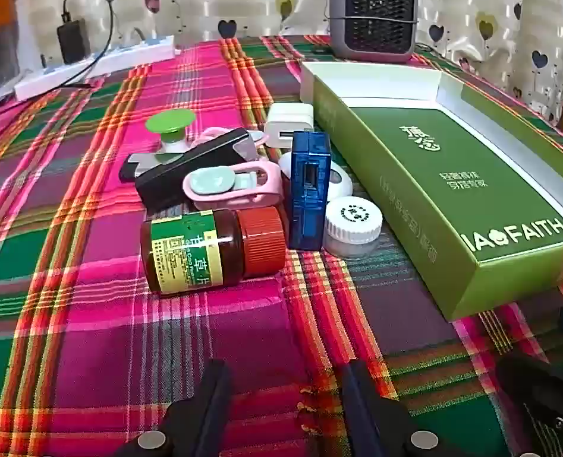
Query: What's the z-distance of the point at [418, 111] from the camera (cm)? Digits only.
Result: 30.7
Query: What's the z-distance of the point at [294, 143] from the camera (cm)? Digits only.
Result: 14.5
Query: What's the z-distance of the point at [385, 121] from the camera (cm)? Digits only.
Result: 28.2
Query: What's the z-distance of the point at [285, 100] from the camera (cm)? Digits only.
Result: 32.1
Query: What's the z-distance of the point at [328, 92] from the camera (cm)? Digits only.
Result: 24.0
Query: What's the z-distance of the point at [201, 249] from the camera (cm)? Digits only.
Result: 13.4
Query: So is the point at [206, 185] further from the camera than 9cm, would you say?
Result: Yes.
